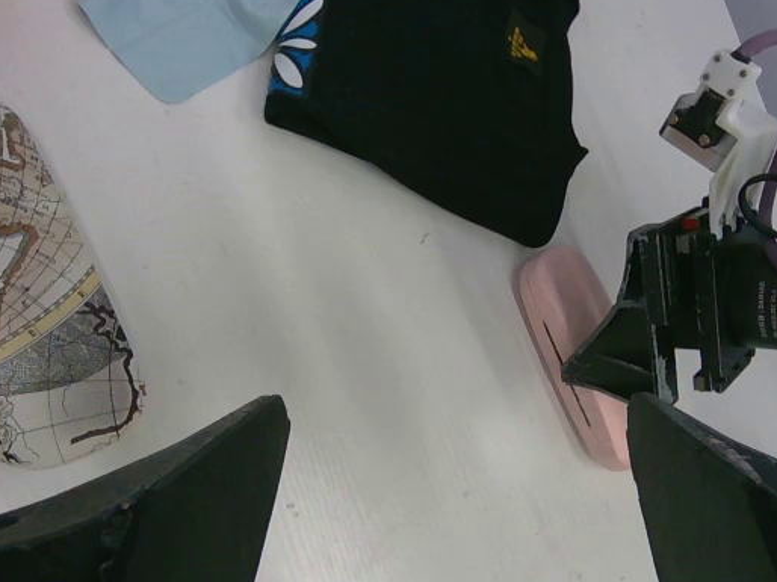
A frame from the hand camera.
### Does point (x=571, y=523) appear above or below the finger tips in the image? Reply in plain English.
Point (x=571, y=523) appears below the finger tips in the image.

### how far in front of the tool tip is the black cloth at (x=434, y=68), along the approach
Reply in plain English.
11.4 inches from the fingertips.

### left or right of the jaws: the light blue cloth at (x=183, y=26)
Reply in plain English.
Looks like left.

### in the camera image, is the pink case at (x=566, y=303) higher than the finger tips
Yes.

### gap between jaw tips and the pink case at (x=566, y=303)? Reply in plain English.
9.7 inches away.

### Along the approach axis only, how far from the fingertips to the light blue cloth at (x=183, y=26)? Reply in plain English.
Close to 9.7 inches.

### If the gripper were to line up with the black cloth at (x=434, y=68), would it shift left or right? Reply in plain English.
That's left.

